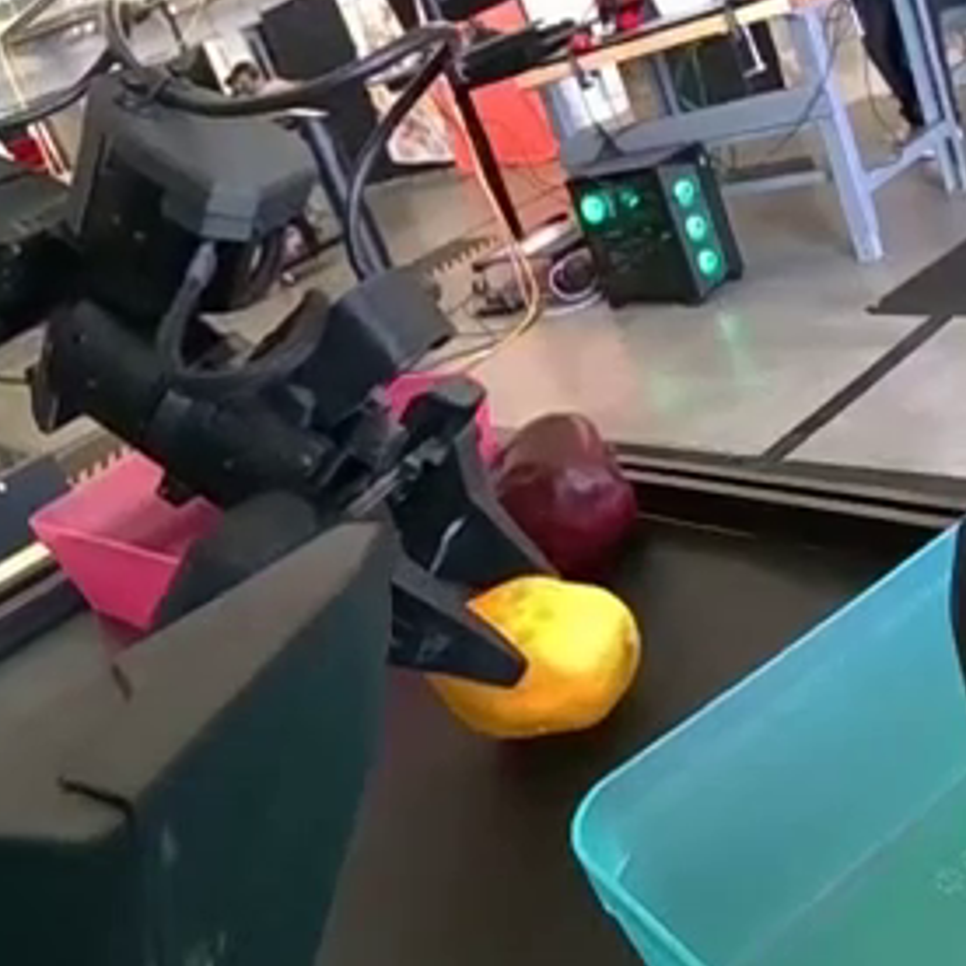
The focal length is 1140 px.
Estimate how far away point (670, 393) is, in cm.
309.9
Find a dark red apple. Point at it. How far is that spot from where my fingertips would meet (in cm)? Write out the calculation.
Where the fingertips would meet: pixel (669, 577), depth ≈ 10.9 cm
Dark red apple: pixel (565, 488), depth ≈ 50.5 cm
Ahead = object depth - fingertip depth = 50.5 - 10.9 = 39.6 cm
Right of the fingertips ≈ -0.8 cm
Down from the fingertips ≈ 2.8 cm
Distance = √(ahead² + right² + down²) = √(39.6² + (-0.8)² + 2.8²) = 39.7 cm
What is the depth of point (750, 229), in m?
4.286
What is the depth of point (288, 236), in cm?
40.0
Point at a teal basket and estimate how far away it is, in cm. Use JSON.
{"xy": [796, 841], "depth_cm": 29.5}
